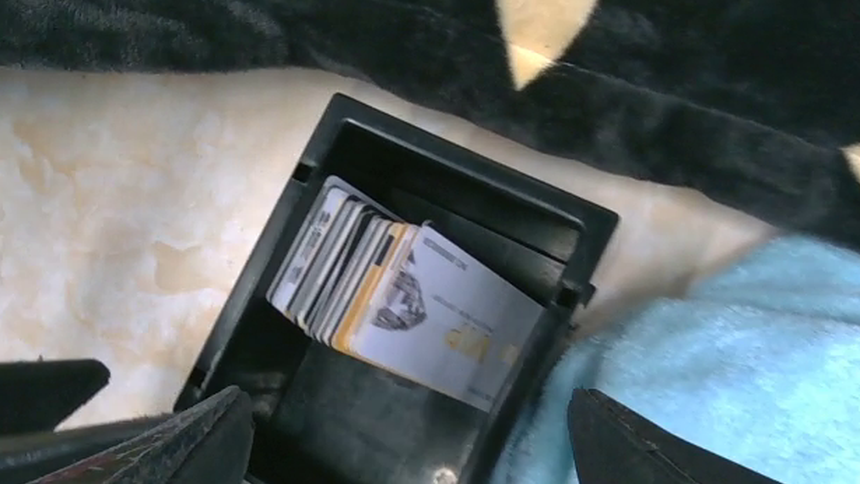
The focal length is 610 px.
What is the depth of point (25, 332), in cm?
34.1
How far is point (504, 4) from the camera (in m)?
0.224
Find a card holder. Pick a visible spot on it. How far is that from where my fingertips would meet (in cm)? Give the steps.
Where the fingertips would meet: pixel (412, 398), depth ~ 14.9 cm
Card holder: pixel (376, 451), depth ~ 29.7 cm
Ahead = object depth - fingertip depth = 29.7 - 14.9 = 14.8 cm
Right of the fingertips ~ -2.1 cm
Down from the fingertips ~ 4.7 cm
Distance = sqrt(ahead**2 + right**2 + down**2) = sqrt(14.8**2 + (-2.1)**2 + 4.7**2) = 15.7 cm
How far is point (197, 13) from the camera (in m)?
0.251
